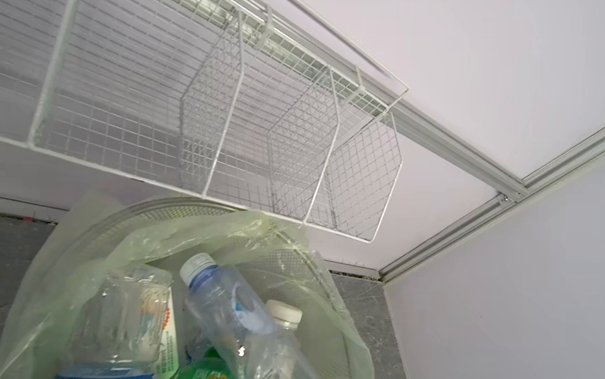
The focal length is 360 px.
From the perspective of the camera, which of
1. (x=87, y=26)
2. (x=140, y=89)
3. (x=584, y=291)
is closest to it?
(x=87, y=26)

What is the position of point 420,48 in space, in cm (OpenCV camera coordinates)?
(14.5, -15.9, 43.5)

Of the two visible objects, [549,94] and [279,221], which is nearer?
[279,221]

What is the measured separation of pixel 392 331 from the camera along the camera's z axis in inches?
32.80

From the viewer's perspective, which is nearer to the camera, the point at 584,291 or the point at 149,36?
the point at 149,36

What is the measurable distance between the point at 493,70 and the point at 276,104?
295 mm

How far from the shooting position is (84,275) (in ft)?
0.796

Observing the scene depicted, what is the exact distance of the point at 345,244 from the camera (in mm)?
790

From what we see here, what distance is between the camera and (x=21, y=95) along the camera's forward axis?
0.429 m

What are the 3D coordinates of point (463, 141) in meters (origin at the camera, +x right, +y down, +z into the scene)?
(0.266, -0.072, 0.574)

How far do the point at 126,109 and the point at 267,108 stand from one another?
16.8 cm

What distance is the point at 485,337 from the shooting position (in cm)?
68.8

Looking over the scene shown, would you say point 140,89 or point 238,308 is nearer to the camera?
point 238,308

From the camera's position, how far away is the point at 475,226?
29.50 inches

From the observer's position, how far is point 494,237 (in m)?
0.726

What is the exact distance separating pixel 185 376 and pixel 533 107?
22.94 inches

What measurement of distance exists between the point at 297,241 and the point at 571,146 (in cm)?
57.8

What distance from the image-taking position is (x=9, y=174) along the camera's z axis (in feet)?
1.650

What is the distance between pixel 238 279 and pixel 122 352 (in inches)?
4.90

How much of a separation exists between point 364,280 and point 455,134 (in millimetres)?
439

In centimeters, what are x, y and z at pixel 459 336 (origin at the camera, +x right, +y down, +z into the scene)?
(34.0, 29.7, 73.1)

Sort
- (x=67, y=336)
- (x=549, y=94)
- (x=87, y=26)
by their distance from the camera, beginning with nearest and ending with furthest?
(x=67, y=336)
(x=87, y=26)
(x=549, y=94)

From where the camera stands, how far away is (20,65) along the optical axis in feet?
1.314
